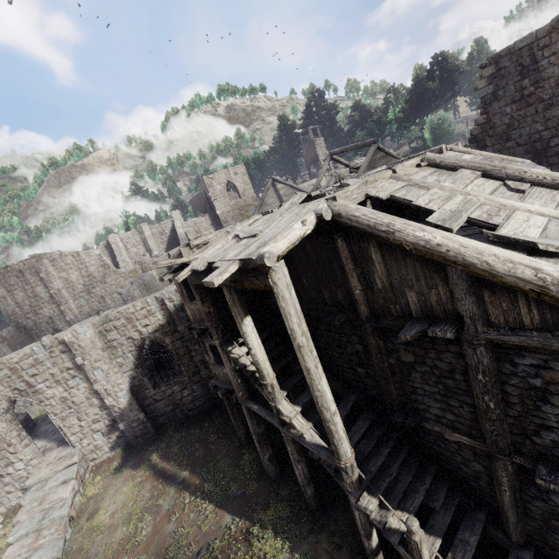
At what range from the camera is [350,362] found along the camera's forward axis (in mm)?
8500

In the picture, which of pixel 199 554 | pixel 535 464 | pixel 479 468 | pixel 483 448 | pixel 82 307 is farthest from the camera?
pixel 82 307

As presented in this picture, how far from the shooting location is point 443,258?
5.13 metres

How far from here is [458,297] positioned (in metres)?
5.23

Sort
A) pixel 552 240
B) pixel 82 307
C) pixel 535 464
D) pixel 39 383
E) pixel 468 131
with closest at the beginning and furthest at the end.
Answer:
pixel 552 240
pixel 535 464
pixel 39 383
pixel 82 307
pixel 468 131

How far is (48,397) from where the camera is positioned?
14305mm

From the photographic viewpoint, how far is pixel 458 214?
19.8 feet

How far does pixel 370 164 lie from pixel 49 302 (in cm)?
3562

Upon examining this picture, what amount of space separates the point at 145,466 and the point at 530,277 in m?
17.5

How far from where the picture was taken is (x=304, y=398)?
8.52 metres

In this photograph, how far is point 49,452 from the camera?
50.6ft

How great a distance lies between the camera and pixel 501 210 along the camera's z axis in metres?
6.23

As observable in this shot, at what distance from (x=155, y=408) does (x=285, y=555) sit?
33.6 feet

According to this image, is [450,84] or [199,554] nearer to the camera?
[199,554]

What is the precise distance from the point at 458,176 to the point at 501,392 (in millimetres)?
5534

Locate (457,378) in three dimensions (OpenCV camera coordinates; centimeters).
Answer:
(388, 216, 610)

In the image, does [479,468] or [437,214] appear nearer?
[437,214]

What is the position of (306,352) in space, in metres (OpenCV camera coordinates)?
(0.58, 1.58, 6.05)

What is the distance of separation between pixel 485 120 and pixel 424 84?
48.9 metres

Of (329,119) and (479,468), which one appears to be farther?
(329,119)

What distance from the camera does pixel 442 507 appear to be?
6.99 metres

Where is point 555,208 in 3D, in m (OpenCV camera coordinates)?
(6.09, -1.57, 6.17)

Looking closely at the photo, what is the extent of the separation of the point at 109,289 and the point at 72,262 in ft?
15.2
